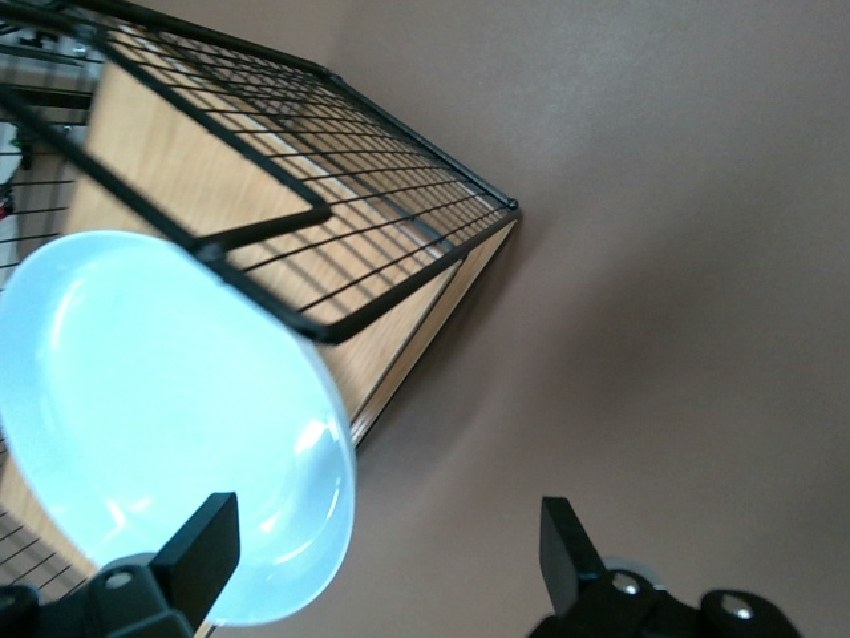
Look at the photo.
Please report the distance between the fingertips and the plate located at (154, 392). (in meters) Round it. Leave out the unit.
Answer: 0.14
